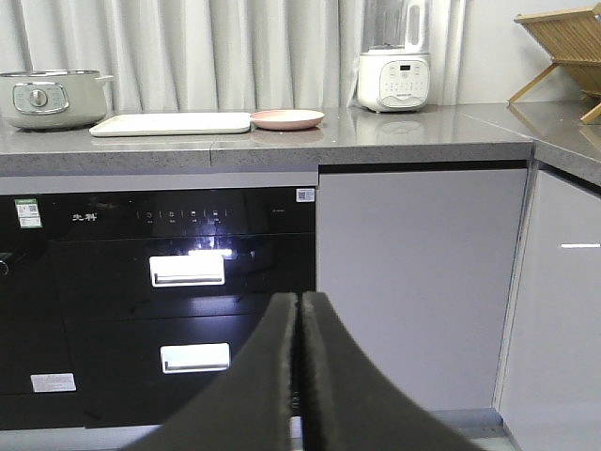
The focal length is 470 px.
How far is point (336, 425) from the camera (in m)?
0.064
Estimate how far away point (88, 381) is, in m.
1.162
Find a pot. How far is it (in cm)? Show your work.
Position in the image: (38, 99)
Edge pixels: (56, 70), (56, 127)
Apparent span = 127 - 70 = 57 px
Actual span: about 13.6 cm
Distance = focal length * actual span / apparent span = 470 * 13.6 / 57 = 112.1 cm
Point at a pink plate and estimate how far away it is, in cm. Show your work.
Position in the image: (307, 121)
Edge pixels: (251, 119), (321, 119)
Apparent span = 321 - 251 = 70 px
Actual span: about 17.7 cm
Distance = focal length * actual span / apparent span = 470 * 17.7 / 70 = 118.8 cm
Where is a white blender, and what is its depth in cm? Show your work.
Position in the image: (395, 56)
Edge pixels: (361, 55), (429, 55)
Apparent span = 429 - 361 = 68 px
Actual span: about 20.0 cm
Distance = focal length * actual span / apparent span = 470 * 20.0 / 68 = 138.2 cm
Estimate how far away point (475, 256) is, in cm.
109.4
